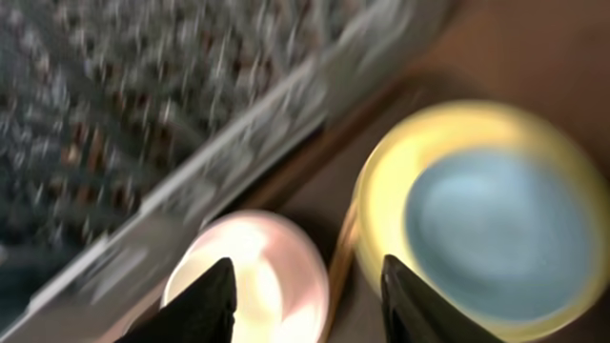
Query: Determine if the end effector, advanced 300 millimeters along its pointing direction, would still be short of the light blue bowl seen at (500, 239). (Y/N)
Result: N
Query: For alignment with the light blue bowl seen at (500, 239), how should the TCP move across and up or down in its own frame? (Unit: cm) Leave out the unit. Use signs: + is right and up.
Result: 15.9, -8.2
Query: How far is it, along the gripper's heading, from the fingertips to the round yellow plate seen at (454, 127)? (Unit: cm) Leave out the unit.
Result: 19.2
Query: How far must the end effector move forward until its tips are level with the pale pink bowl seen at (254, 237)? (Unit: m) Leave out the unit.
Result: 0.134
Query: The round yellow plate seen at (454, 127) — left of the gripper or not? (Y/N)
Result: N
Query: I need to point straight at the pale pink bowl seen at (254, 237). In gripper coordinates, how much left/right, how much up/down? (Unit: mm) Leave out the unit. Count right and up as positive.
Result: -39, -83
